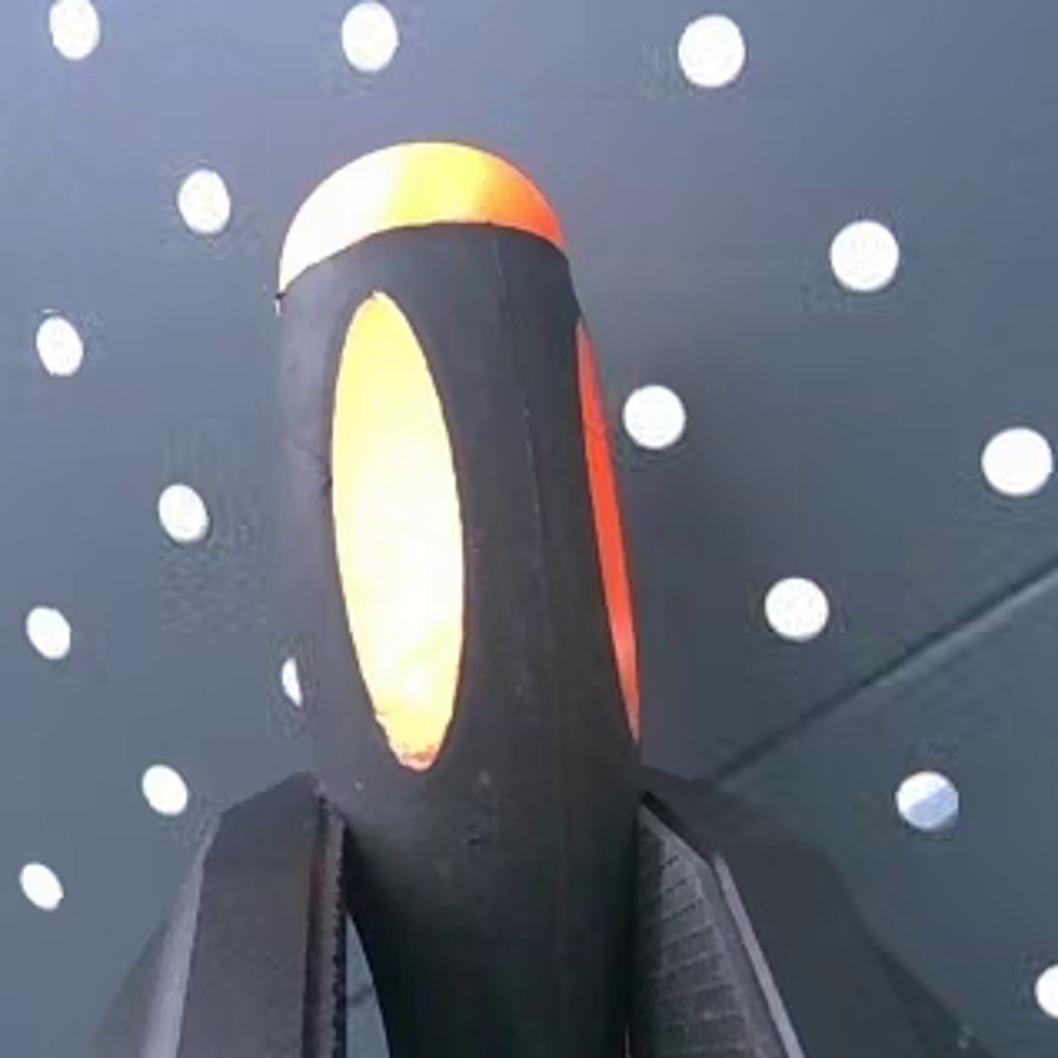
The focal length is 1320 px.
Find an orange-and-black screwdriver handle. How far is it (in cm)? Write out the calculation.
Location: (450, 487)
Opposite edges: (323, 786), (633, 744)
Apparent size = √((633 − 323)² + (786 − 744)²) = 313 px
True size ≈ 2.1 cm
Depth = focal length × true size ÷ apparent size = 1320 × 2.1 ÷ 313 = 8.9 cm
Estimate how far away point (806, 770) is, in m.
0.139
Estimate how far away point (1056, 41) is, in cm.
11.9
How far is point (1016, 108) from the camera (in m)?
0.121
